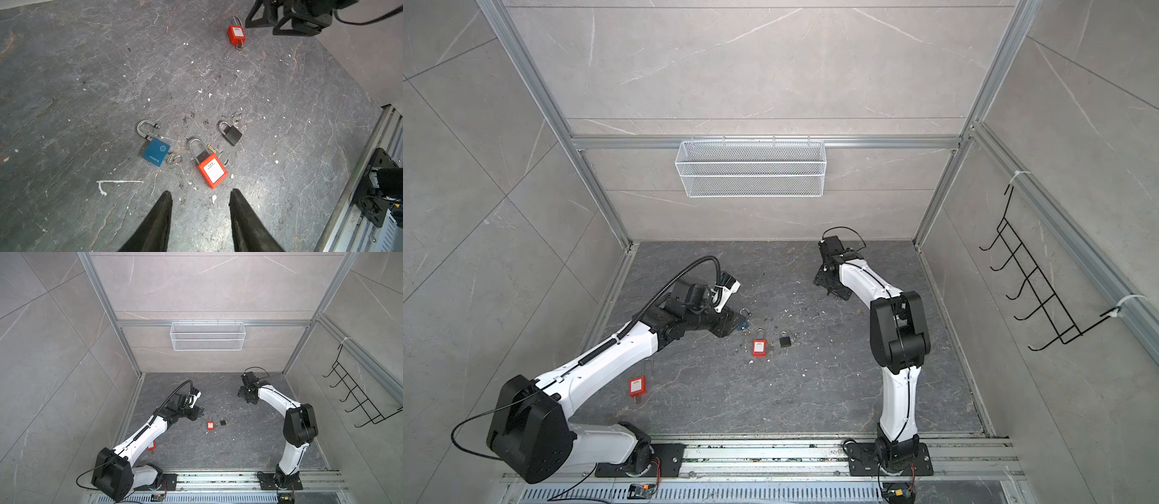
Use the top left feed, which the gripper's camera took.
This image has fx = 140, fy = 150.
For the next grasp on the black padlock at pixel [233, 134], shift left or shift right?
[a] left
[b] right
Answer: b
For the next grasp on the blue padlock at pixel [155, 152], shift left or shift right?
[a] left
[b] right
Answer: a
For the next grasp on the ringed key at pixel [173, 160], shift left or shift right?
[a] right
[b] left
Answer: b
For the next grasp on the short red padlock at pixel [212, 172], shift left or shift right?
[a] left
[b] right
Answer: b
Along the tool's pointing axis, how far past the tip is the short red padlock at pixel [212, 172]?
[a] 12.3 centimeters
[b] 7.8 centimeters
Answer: a
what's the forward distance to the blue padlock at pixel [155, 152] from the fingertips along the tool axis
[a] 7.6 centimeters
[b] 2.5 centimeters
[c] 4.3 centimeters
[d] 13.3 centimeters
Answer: d
